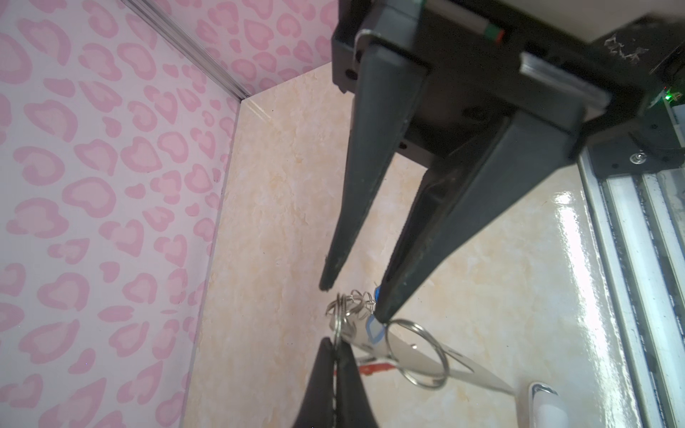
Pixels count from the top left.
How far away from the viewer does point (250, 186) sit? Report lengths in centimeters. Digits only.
61.0

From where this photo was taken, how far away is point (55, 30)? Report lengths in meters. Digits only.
0.418

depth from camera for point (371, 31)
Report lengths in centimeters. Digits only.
7.2

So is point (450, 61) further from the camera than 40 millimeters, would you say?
Yes

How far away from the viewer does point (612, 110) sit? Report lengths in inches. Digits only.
3.0

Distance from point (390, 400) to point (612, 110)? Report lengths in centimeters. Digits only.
38.9

